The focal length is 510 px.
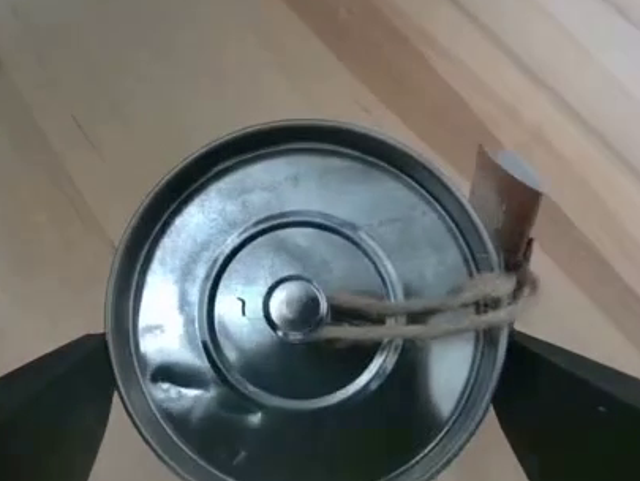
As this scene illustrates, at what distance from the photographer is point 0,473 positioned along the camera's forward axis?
0.196 feet

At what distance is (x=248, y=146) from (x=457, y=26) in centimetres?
14.2

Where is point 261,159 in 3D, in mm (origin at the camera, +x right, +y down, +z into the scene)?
(-12, -16, 101)

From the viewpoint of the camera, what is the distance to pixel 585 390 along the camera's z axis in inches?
3.22

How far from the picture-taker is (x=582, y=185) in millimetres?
194

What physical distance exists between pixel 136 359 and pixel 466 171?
14.3 cm

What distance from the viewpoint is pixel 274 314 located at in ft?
0.311

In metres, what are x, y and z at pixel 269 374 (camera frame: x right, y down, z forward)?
(-0.009, 0.025, 0.093)

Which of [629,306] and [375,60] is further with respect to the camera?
[375,60]

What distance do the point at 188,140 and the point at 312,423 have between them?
0.463 feet

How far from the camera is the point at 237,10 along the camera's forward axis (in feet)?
0.699

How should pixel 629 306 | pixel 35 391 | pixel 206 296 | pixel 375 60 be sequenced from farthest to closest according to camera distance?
pixel 375 60 → pixel 629 306 → pixel 206 296 → pixel 35 391

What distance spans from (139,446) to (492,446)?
12.3cm

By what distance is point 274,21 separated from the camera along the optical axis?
21.1cm

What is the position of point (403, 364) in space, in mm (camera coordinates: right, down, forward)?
(15, 23, 94)

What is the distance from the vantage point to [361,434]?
0.302 ft

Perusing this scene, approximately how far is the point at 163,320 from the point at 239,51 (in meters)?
0.147

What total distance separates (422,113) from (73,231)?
144 millimetres

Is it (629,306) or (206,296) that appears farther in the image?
(629,306)

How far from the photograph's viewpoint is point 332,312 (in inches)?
3.74

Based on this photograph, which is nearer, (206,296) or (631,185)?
(206,296)

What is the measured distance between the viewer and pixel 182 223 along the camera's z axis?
9.9 cm

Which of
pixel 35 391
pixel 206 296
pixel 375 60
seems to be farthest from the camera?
pixel 375 60
